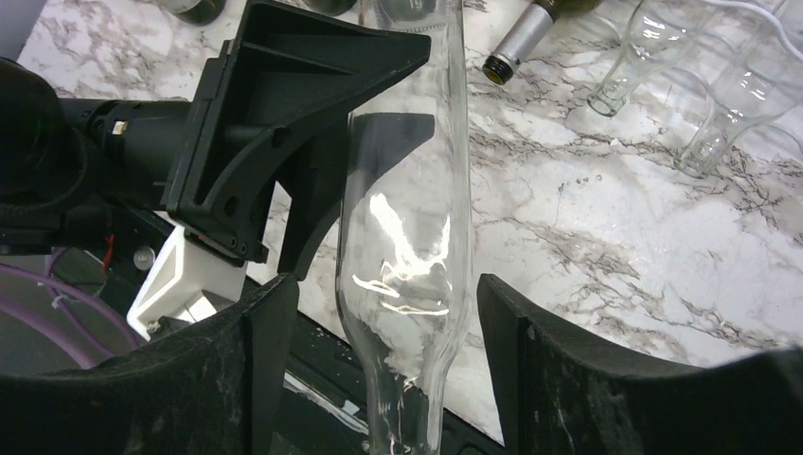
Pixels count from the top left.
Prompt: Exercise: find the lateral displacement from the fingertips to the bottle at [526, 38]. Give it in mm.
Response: right 114 millimetres

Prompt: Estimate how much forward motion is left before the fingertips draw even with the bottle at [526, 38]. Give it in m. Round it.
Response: about 0.28 metres

